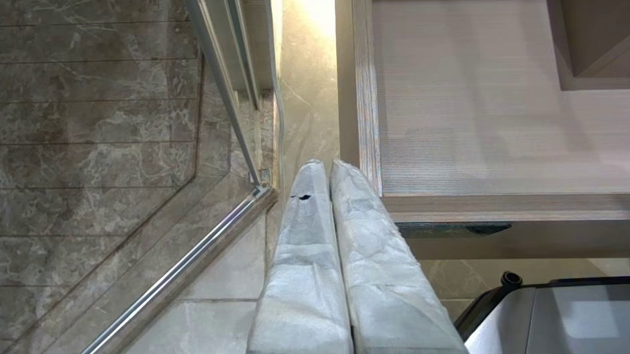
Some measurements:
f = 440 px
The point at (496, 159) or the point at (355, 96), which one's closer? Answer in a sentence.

Looking at the point at (355, 96) and the point at (496, 159), what sits nearer the lens is the point at (355, 96).

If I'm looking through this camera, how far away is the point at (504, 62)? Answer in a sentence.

The point at (504, 62) lies at roughly 18.7 inches from the camera.

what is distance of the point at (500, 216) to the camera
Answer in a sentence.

The point at (500, 216) is at a depth of 11.1 inches.

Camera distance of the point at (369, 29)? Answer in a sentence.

Seen from the camera, the point at (369, 29) lies at a depth of 14.2 inches.

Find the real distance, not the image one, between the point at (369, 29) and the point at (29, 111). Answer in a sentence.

distance from the point at (369, 29) to the point at (29, 111) is roughly 23.1 inches

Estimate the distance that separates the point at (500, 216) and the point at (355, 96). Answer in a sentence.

From the point at (500, 216) to the point at (355, 96) it is 5.5 inches.

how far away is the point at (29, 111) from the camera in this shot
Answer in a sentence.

The depth at the point at (29, 111) is 26.2 inches.

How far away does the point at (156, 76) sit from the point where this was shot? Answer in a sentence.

Relative to the camera, the point at (156, 76) sits at a depth of 27.5 inches.

